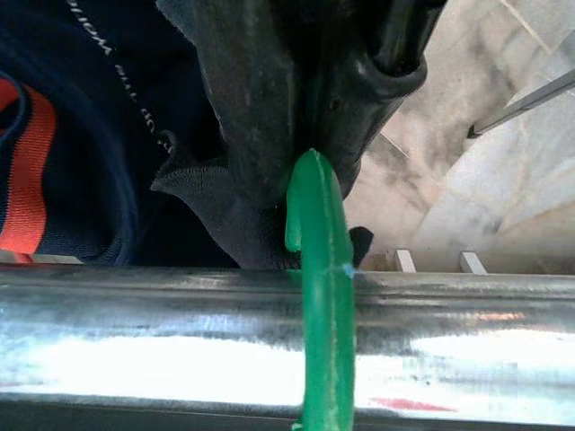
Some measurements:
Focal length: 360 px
Quick one: depth of the spot at pixel 386,162 in centimetres? Return JSON.
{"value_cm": 89.3}
Quick one: depth of the spot at pixel 101,353 in centimetres? Return JSON.
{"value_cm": 8.3}
Quick one: depth of the spot at pixel 309,364 in centimetres? Return JSON.
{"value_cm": 6.9}
Quick one: depth of the spot at pixel 268,397 in centimetres? Return JSON.
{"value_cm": 7.8}
Quick one: depth of the spot at pixel 402,90 in centimetres? Return JSON.
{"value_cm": 6.1}
